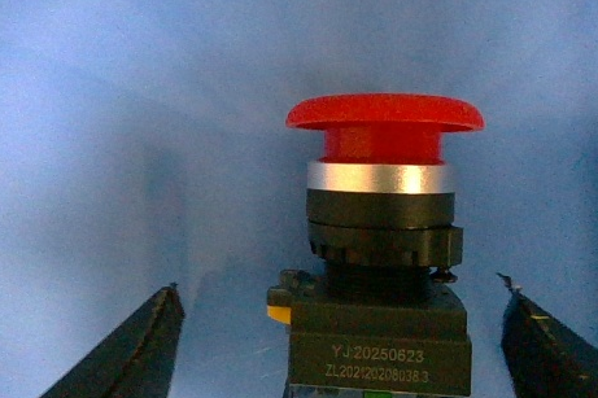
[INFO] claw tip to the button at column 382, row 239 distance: 1.7 cm
